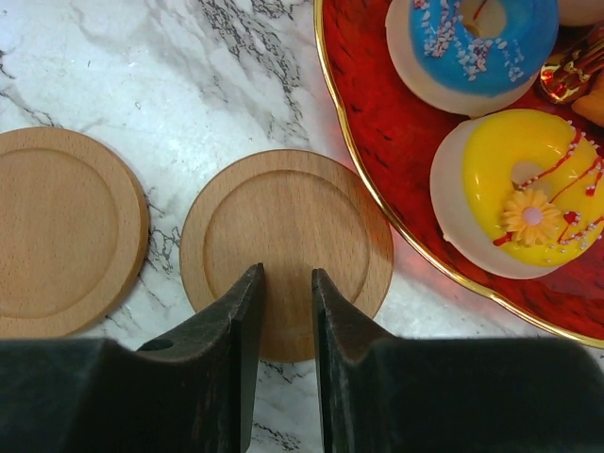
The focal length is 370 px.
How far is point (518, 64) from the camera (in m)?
0.142
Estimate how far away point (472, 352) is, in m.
0.037
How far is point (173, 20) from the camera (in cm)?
17.3
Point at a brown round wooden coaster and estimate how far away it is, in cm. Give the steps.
Position in the image: (74, 216)
Edge pixels: (74, 132), (74, 330)
Apparent size = 330 - 132 = 198 px
Physical size ≈ 8.3 cm
Distance from the camera = focal length * physical size / apparent size = 370 * 8.3 / 198 = 15.5 cm
